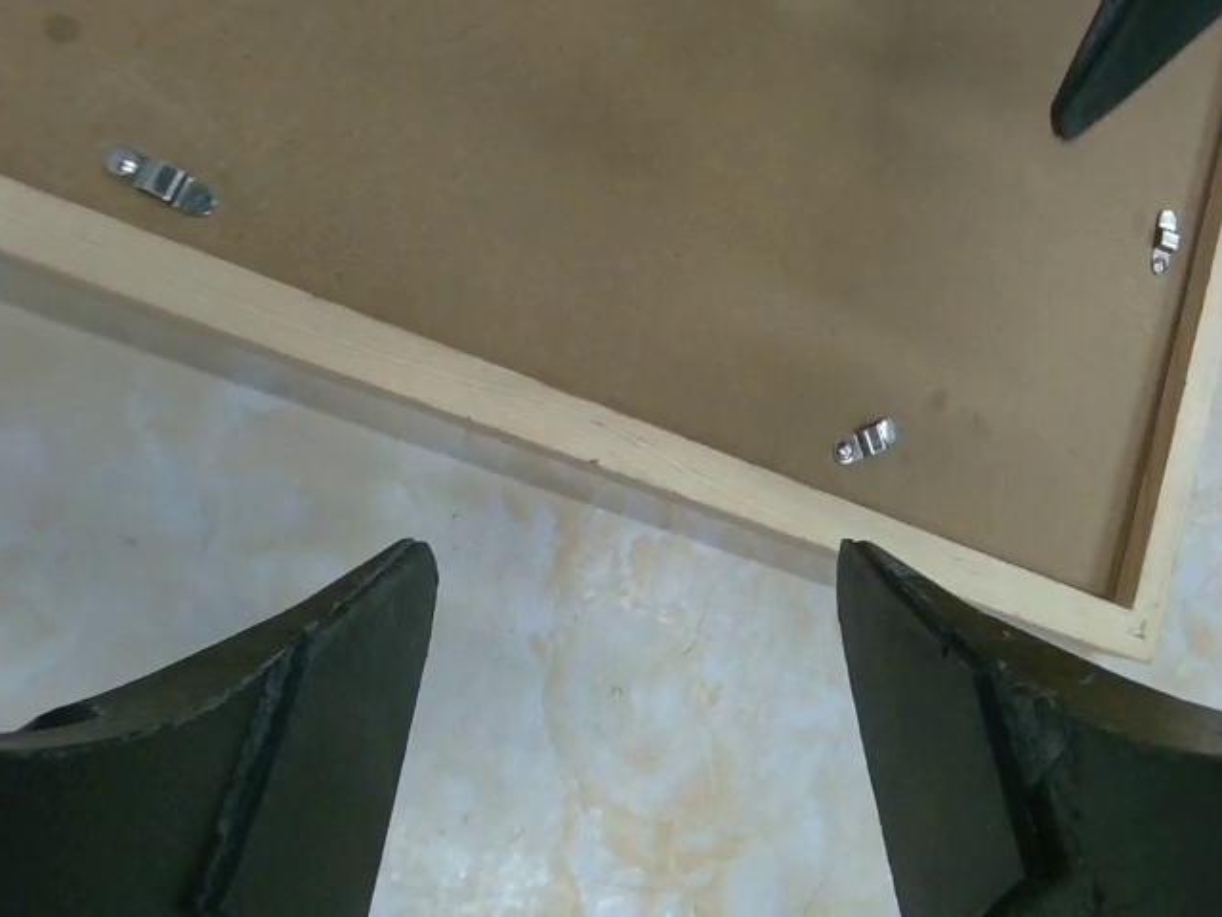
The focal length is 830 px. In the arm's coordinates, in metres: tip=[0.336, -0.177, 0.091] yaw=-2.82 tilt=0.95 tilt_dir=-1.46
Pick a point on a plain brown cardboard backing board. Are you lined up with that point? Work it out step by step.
Plain brown cardboard backing board: at (736, 209)
Going straight down, the gripper lands at: (558, 545)
Error right in the image ~ 0.046 m
Error up in the image ~ 0.092 m
Image right, in the arm's axes = (cos(yaw), sin(yaw)) = (cos(-2.82), sin(-2.82)) = (-0.949, -0.316)
Image up, in the arm's axes = (-sin(yaw), cos(yaw)) = (0.316, -0.949)
Move = error right * image right + error up * image up = 0.046 * (-0.949, -0.316) + 0.092 * (0.316, -0.949) = (-0.015, -0.102) m
Target = tip + move = (0.336, -0.177) + (-0.015, -0.102) = (0.321, -0.279) m
Distance to move = sqrt((-0.015)**2 + (-0.102)**2) = 0.103 m
Lined up (within 0.02 m)? 0.103 >= 0.02, so no
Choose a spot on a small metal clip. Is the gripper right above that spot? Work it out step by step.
Small metal clip: at (151, 172)
Going straight down, the gripper lands at: (558, 545)
Error right in the image ~ -0.094 m
Error up in the image ~ 0.082 m
Image right, in the arm's axes = (cos(yaw), sin(yaw)) = (cos(-2.82), sin(-2.82)) = (-0.949, -0.316)
Image up, in the arm's axes = (-sin(yaw), cos(yaw)) = (0.316, -0.949)
Move = error right * image right + error up * image up = -0.094 * (-0.949, -0.316) + 0.082 * (0.316, -0.949) = (0.115, -0.048) m
Target = tip + move = (0.336, -0.177) + (0.115, -0.048) = (0.451, -0.225) m
Distance to move = sqrt(0.115**2 + (-0.048)**2) = 0.125 m
Lined up (within 0.02 m)? 0.125 >= 0.02, so no
